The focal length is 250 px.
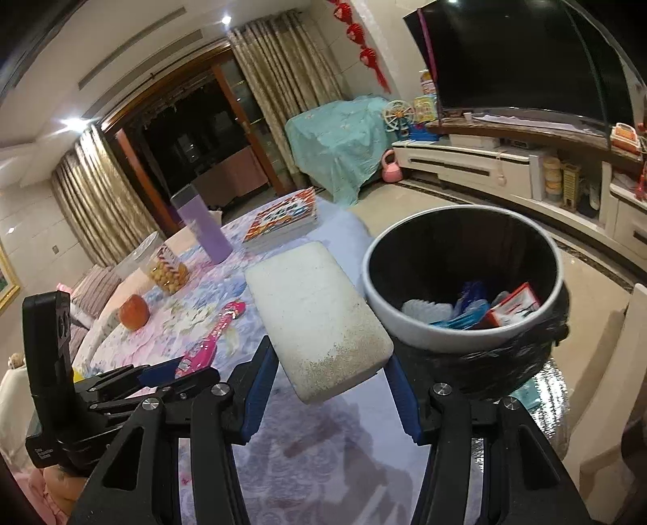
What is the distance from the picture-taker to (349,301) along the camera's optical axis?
11.6 centimetres

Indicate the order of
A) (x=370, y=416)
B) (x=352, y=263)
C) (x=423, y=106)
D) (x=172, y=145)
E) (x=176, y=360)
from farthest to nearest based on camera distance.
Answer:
(x=172, y=145)
(x=423, y=106)
(x=352, y=263)
(x=176, y=360)
(x=370, y=416)

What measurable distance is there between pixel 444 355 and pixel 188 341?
1.156 ft

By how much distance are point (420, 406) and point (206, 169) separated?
3.96m

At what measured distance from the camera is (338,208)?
50.2 centimetres

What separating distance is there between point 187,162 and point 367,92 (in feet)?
8.81

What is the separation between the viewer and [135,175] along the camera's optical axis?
6.907 ft

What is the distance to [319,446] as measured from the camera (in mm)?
152

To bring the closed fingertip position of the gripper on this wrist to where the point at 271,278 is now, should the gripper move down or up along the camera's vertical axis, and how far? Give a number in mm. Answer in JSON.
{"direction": "up", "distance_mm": 36}

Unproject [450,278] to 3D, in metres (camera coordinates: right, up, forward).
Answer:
(0.170, -0.001, 0.320)

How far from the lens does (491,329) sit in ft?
0.44

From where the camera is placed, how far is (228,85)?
196.2 cm

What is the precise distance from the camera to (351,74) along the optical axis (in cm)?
198.7

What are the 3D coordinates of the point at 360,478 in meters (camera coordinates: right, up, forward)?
(0.021, -0.133, 0.124)

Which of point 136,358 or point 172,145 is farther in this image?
point 172,145

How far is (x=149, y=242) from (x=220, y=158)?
10.996 feet

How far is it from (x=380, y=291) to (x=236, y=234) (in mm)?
542

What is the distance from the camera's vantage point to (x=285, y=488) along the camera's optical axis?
13.5 cm

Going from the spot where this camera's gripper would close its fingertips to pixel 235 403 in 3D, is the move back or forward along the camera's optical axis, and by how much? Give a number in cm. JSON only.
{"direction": "back", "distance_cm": 5.7}

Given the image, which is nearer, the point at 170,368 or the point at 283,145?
the point at 170,368

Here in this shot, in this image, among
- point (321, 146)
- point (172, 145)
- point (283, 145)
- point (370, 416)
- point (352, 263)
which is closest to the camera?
point (370, 416)

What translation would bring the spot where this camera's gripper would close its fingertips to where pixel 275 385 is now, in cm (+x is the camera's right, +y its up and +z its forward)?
(-5.2, -6.7, 8.9)

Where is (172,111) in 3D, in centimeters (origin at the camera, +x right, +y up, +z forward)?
(-219.0, 233.4, 238.5)

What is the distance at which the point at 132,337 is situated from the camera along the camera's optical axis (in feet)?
1.50

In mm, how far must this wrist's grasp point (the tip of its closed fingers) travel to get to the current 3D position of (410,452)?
98

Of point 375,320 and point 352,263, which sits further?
point 352,263

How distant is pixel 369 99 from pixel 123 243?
301.5cm
